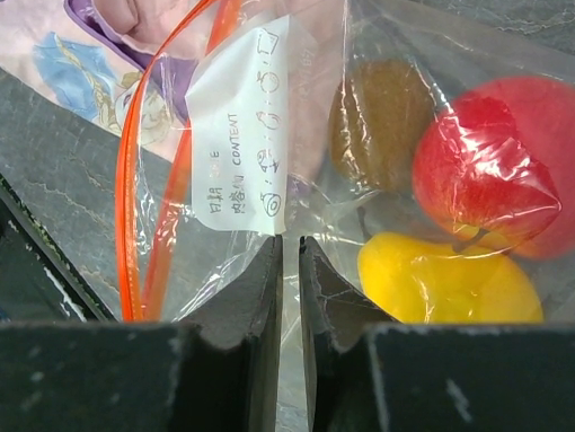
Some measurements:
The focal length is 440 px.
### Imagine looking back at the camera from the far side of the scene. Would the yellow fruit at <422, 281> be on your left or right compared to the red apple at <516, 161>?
right

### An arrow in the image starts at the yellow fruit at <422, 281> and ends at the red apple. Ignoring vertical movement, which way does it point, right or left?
right

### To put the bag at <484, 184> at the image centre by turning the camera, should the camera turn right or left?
right

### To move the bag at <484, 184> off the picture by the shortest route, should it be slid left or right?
right

